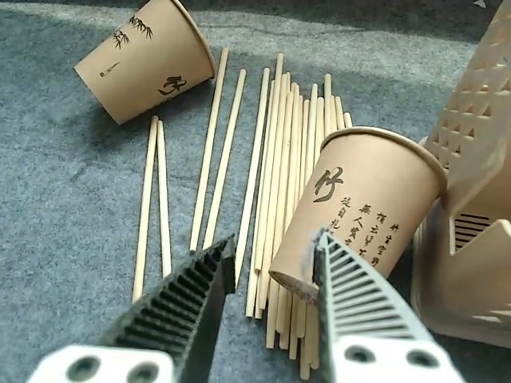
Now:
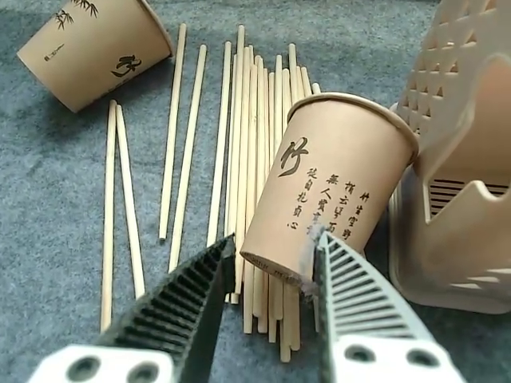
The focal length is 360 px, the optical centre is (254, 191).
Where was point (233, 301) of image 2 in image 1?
[257, 316]
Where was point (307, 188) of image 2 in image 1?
[340, 216]
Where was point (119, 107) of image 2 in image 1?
[160, 122]
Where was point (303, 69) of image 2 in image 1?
[337, 98]
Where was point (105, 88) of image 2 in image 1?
[150, 104]
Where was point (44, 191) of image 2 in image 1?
[84, 197]
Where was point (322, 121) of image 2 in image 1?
[358, 153]
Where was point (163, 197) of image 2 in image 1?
[196, 211]
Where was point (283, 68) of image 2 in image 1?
[318, 96]
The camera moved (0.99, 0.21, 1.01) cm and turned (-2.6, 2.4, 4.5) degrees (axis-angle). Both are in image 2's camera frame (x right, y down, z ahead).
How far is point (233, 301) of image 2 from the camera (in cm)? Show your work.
In image 1: (257, 316)
Lens distortion: small
Without the rotation = (257, 316) rotated by (2.6, -2.4, -4.5) degrees = (251, 298)
Parallax in x = 251 − 233 = 18 px
Pixels from centre = 251 − 254 = -3 px
Depth = (focal length × move right − pixels from centre × move ahead) ÷ parallax = (360 × 0.99 − (-3) × 1.01) ÷ 18 = (356.4 − (-3.03)) ÷ 18 = 359.43 ÷ 18 = 20.0 cm
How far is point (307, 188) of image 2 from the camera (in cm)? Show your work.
In image 1: (340, 216)
Lens distortion: small
Without the rotation = (340, 216) rotated by (2.6, -2.4, -4.5) degrees = (325, 193)
Parallax in x = 325 − 307 = 18 px
Pixels from centre = 325 − 254 = 71 px
Depth = (focal length × move right − pixels from centre × move ahead) ÷ parallax = (360 × 0.99 − 71 × 1.01) ÷ 18 = (356.4 − 71.71) ÷ 18 = 284.69 ÷ 18 = 15.8 cm
